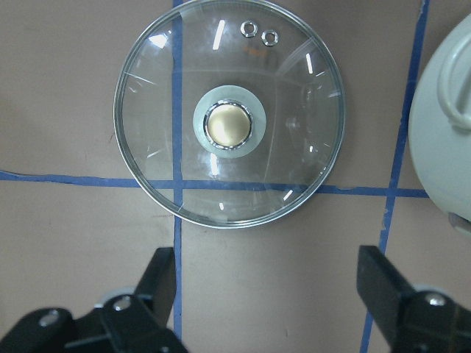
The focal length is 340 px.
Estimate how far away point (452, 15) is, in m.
0.337
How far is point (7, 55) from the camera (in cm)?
34.2
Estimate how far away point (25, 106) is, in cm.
35.4
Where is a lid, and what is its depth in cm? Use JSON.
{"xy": [229, 98], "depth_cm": 30.4}
